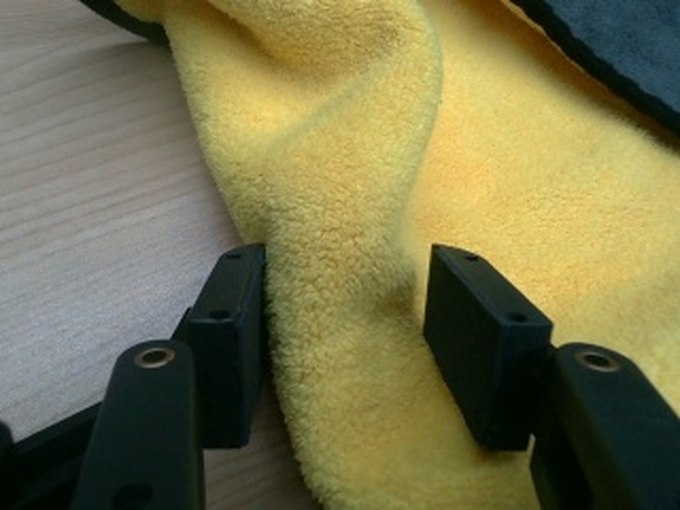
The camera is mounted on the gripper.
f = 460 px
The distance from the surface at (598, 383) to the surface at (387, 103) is 7.0 cm.
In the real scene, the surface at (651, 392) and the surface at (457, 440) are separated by 3.3 cm, point to point.
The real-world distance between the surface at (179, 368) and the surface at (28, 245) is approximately 7.8 cm.
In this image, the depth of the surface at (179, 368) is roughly 6.2 cm.
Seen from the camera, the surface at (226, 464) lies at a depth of 9.9 cm.
